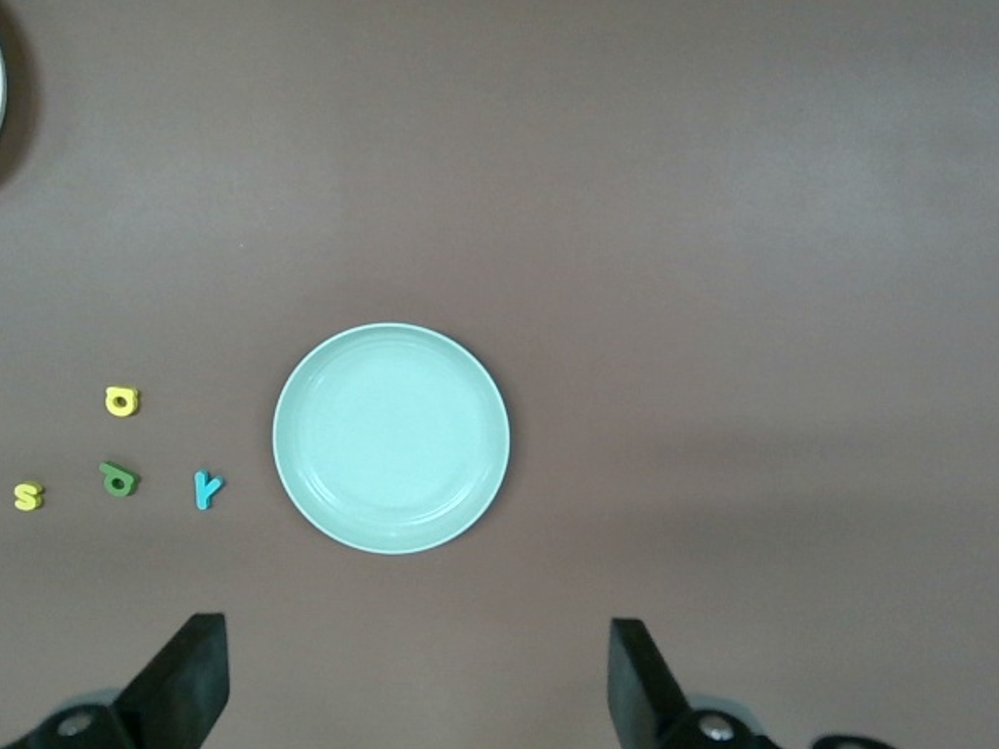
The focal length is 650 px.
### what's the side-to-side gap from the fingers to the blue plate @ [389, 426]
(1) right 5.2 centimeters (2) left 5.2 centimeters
2

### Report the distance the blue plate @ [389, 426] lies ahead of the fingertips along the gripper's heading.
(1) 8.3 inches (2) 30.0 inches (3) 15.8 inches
3

